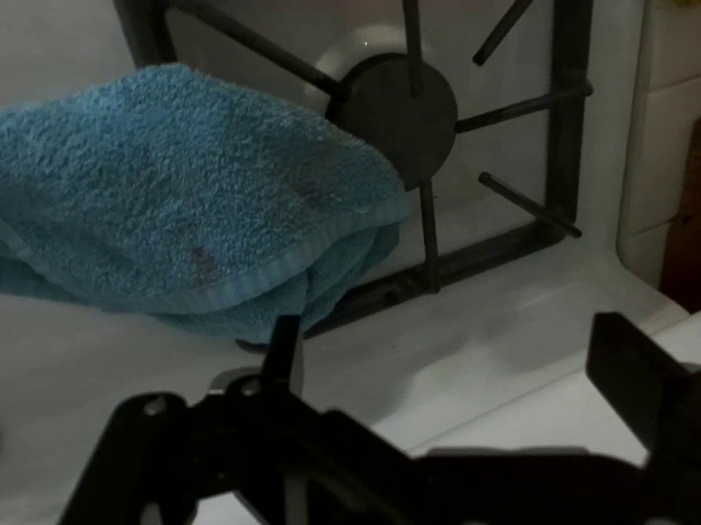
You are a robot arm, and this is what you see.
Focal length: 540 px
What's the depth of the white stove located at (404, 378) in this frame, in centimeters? Its depth is about 40cm.
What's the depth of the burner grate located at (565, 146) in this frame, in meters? Maybe 0.38m.
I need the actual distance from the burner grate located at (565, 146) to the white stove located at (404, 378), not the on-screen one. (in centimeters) Roughly 20cm in a straight line.
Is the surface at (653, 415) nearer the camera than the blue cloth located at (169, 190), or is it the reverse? The surface at (653, 415).
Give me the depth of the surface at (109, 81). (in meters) Depth: 0.26m.
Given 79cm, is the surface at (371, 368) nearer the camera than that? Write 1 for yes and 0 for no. 1
